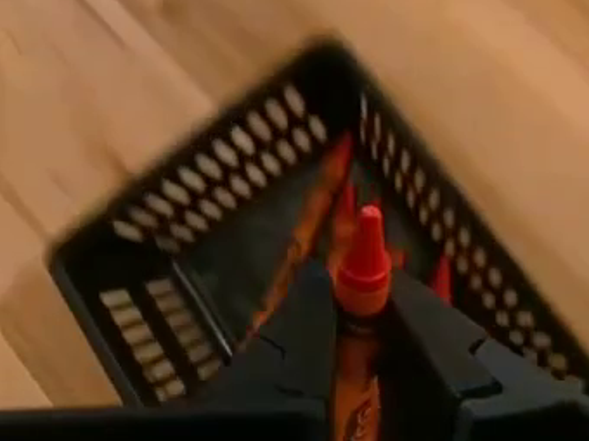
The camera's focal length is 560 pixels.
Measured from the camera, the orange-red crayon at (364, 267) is 0.09 meters away.
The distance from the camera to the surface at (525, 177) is 0.19 meters.
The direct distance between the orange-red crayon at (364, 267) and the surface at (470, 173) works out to 0.12 meters.
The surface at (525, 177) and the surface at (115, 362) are 0.15 meters apart.
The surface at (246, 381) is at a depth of 0.06 meters.
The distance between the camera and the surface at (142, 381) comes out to 0.17 meters.
